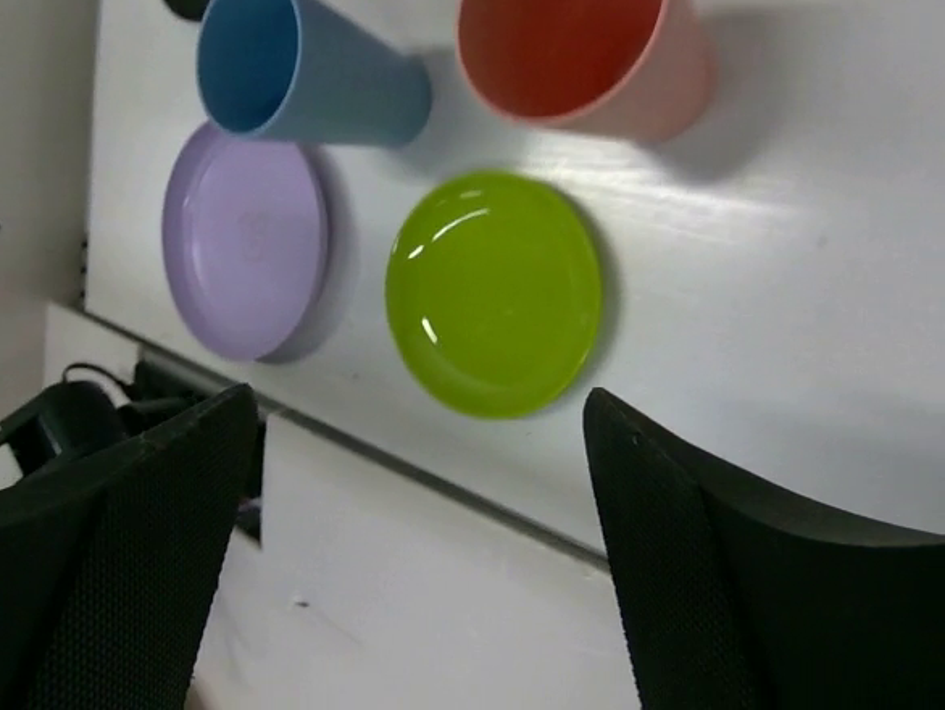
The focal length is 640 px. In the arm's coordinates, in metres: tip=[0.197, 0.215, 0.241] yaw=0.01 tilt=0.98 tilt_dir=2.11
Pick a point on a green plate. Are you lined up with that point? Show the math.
Green plate: at (491, 273)
Spot straight below the gripper: (696, 329)
Offset right in the image ~ -0.124 m
Offset up in the image ~ 0.028 m
Image right, in the arm's axes = (cos(yaw), sin(yaw)) = (cos(0.01), sin(0.01)) = (1.000, 0.010)
Image up, in the arm's axes = (-sin(yaw), cos(yaw)) = (-0.010, 1.000)
Move = offset right * image right + offset up * image up = -0.124 * (1.000, 0.010) + 0.028 * (-0.010, 1.000) = (-0.124, 0.027) m
New position = tip + move = (0.197, 0.215) + (-0.124, 0.027) = (0.073, 0.242) m
Length of the move = sqrt((-0.124)**2 + 0.027**2) = 0.127 m
Lined up (within 0.02 m)? 0.127 >= 0.02, so no
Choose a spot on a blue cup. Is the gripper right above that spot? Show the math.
Blue cup: at (265, 81)
Spot straight below the gripper: (696, 329)
Offset right in the image ~ -0.233 m
Offset up in the image ~ 0.145 m
Image right, in the arm's axes = (cos(yaw), sin(yaw)) = (cos(0.01), sin(0.01)) = (1.000, 0.010)
Image up, in the arm's axes = (-sin(yaw), cos(yaw)) = (-0.010, 1.000)
Move = offset right * image right + offset up * image up = -0.233 * (1.000, 0.010) + 0.145 * (-0.010, 1.000) = (-0.234, 0.143) m
New position = tip + move = (0.197, 0.215) + (-0.234, 0.143) = (-0.037, 0.358) m
Length of the move = sqrt((-0.234)**2 + 0.143**2) = 0.274 m
Lined up (within 0.02 m)? 0.274 >= 0.02, so no
